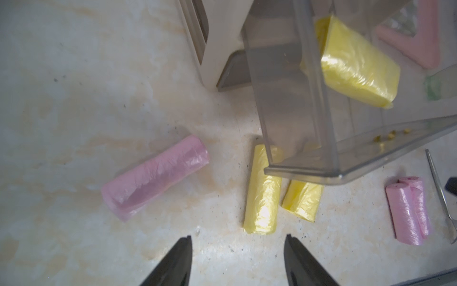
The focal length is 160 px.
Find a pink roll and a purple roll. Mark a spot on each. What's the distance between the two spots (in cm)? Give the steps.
Pink roll: pixel (131, 191), depth ≈ 14.3 cm
Purple roll: pixel (413, 182), depth ≈ 29.8 cm
Gap in the image plane ≈ 42.8 cm
Depth gap = 29.8 − 14.3 = 15.5 cm
Distance = √(gap in the image plane² + depth gap²) = √(42.8² + 15.5²) = 45.5 cm
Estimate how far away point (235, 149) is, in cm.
20.9
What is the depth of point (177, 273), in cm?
7.1
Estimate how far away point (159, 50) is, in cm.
18.7
